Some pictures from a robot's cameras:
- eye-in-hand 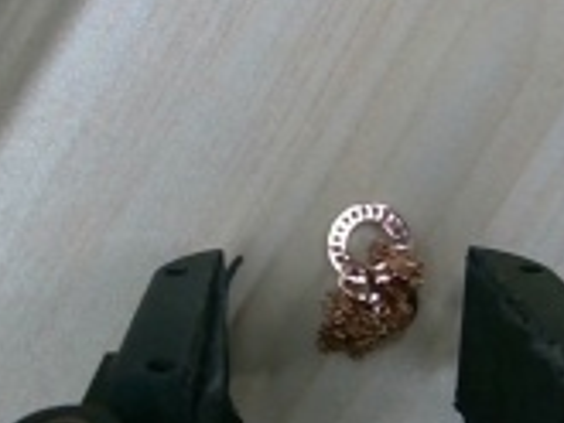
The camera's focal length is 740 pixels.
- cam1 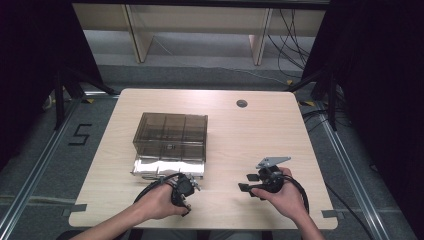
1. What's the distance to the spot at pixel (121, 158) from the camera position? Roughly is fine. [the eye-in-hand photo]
11 cm
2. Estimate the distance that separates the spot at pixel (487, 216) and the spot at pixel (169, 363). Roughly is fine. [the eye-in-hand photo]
6 cm
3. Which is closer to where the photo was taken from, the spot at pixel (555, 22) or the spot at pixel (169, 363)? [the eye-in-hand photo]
the spot at pixel (169, 363)
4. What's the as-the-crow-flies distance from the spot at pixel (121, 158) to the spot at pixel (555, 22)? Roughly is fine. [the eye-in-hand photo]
7 cm
